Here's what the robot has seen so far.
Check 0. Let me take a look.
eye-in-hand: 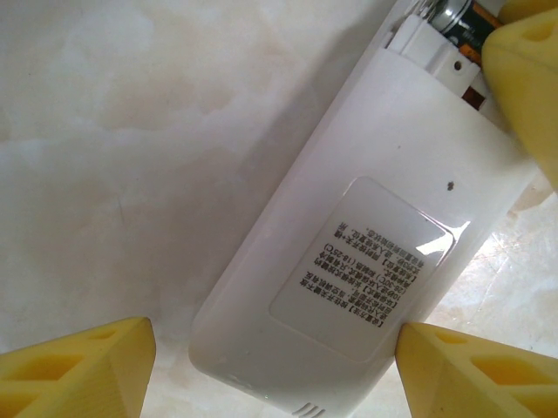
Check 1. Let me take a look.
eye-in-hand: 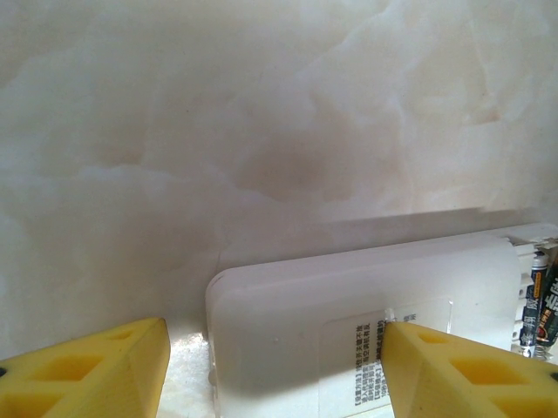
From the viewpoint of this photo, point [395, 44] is 9.5 cm away.
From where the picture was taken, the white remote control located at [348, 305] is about 8.8 cm away.
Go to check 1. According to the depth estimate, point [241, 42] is 8.4 cm from the camera.
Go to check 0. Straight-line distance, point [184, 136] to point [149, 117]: 1.1 cm.
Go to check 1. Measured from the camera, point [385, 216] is 10.7 cm away.
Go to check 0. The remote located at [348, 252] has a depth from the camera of 8.3 cm.
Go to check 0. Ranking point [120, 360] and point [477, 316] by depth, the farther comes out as point [477, 316].
